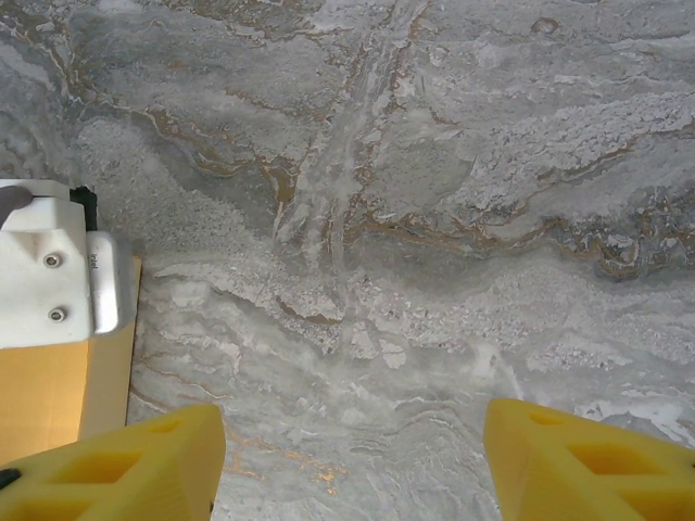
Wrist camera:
Prompt: How far does the spot at <266, 416> lie from the point of view of this shot?
Response: Roughly 230mm.

Prompt: For this image, determine the depth of the spot at <125, 156>.
Response: Looks like 282mm.

Prompt: Who is nearer to the camera, the spot at <403, 236> or the spot at <128, 92>?
Response: The spot at <403, 236> is nearer the lens.

